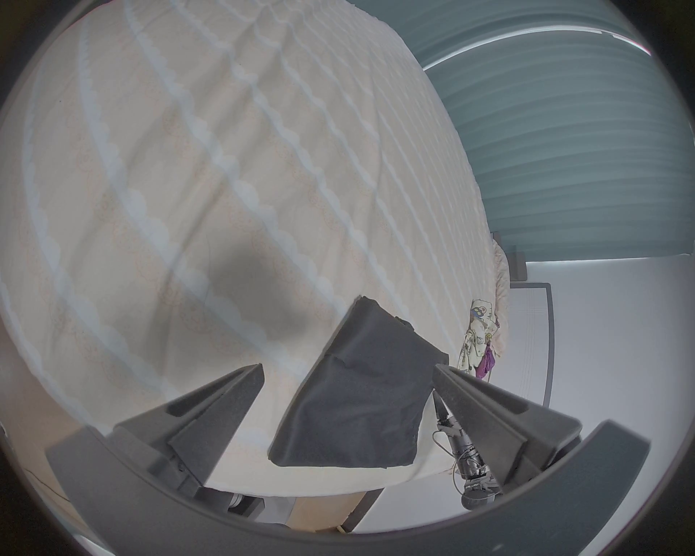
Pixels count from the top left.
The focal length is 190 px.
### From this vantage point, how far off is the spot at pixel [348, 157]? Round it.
21cm.

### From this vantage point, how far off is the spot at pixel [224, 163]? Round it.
12cm.

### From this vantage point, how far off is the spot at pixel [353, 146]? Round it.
22cm.

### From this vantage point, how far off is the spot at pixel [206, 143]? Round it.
11cm.

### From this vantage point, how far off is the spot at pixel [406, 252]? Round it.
30cm.

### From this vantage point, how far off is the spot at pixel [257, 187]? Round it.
14cm.

